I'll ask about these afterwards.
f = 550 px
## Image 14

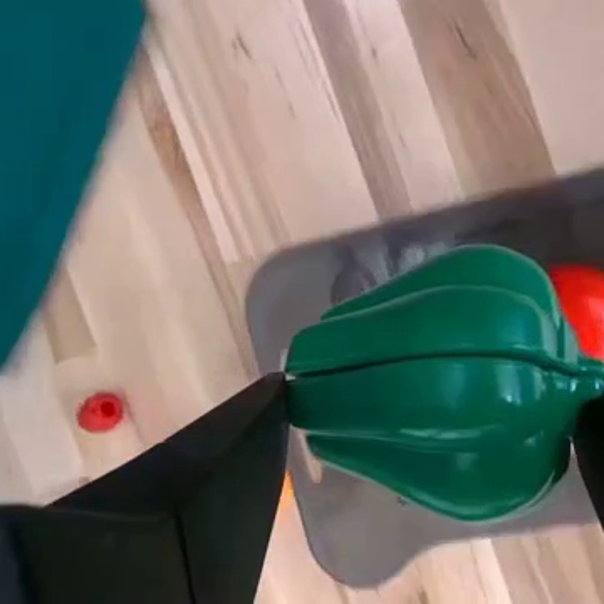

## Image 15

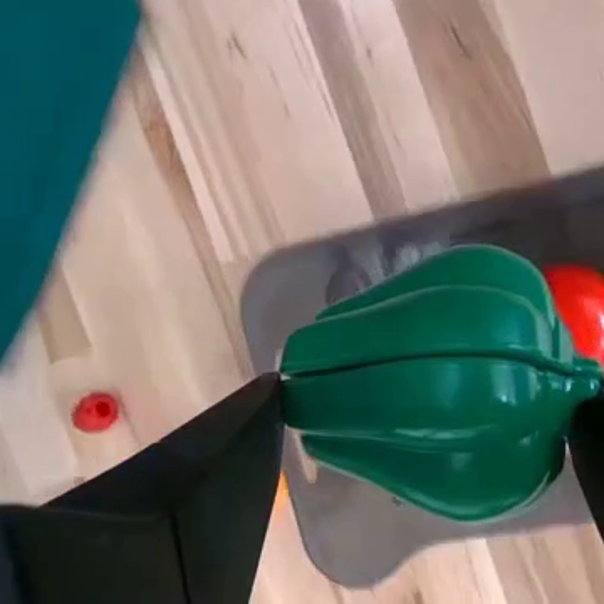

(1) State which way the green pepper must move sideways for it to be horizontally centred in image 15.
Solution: left
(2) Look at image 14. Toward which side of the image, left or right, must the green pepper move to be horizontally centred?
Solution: left
